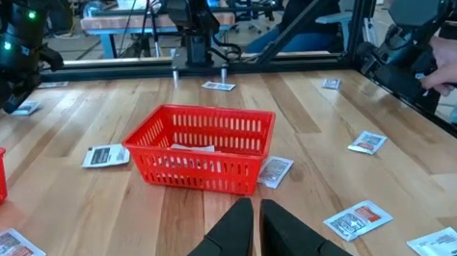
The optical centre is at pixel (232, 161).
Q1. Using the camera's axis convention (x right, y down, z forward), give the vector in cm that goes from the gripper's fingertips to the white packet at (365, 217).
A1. (12.4, 3.7, 20.3)

